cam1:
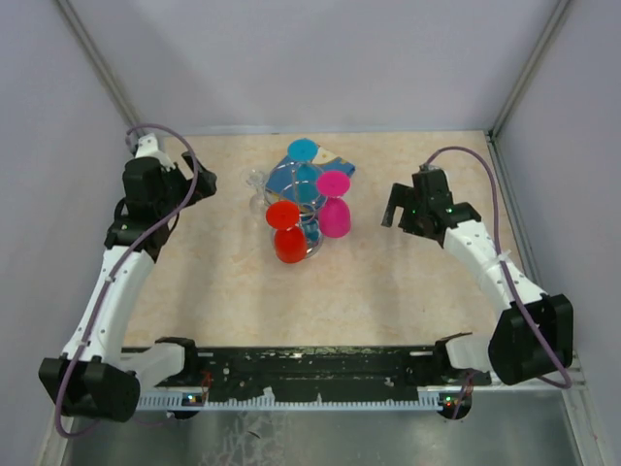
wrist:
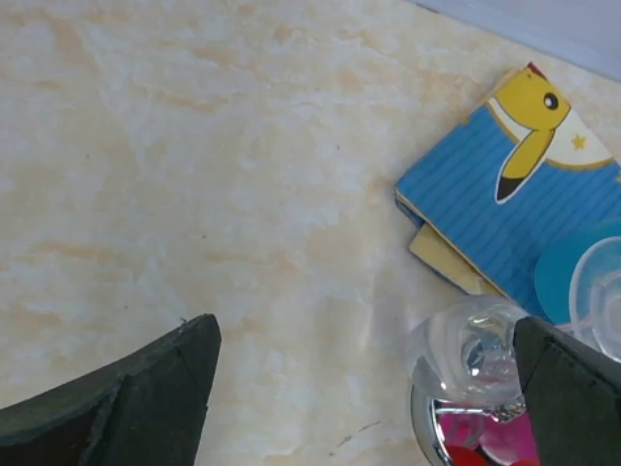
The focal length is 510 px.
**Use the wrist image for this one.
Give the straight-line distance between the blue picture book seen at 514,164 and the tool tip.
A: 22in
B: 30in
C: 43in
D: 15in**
D

